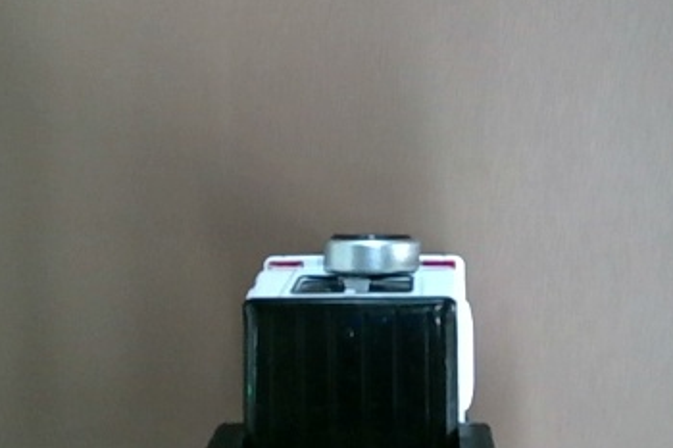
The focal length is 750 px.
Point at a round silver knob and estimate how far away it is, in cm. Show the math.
Position in the image: (350, 254)
Endpoints: (324, 254), (418, 254)
Size in pixels = 418 - 324 = 94 px
Actual size: about 2.0 cm
Depth = focal length * actual size / size in pixels = 750 * 2.0 / 94 = 16.0 cm
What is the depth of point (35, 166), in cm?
20.1
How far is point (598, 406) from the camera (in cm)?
19.3
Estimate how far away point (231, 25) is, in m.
0.201
